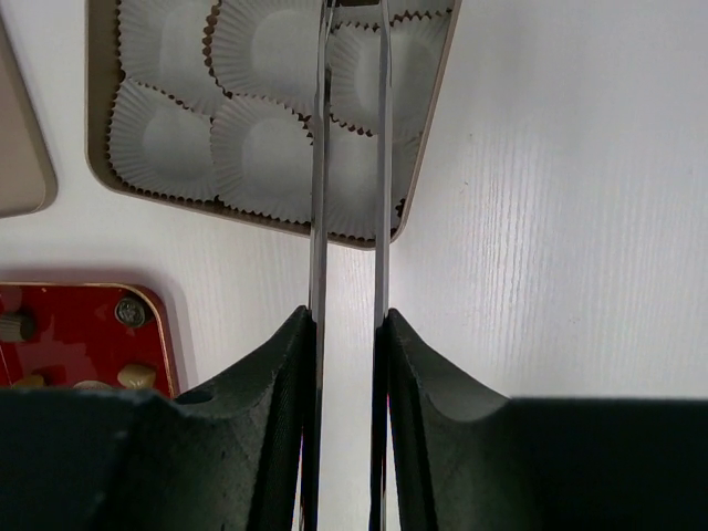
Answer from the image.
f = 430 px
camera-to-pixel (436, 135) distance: 0.27 m
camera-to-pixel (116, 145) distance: 0.26 m
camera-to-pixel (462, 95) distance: 0.26 m
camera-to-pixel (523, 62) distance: 0.25 m
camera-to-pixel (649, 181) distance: 0.27 m
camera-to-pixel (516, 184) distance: 0.27 m
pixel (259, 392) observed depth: 0.08 m
